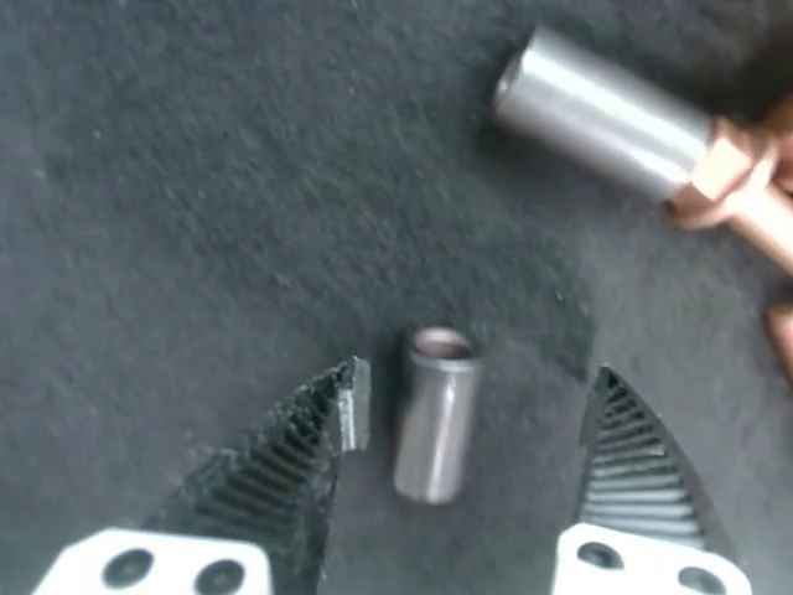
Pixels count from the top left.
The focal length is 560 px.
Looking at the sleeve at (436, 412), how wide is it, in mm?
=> 16mm.
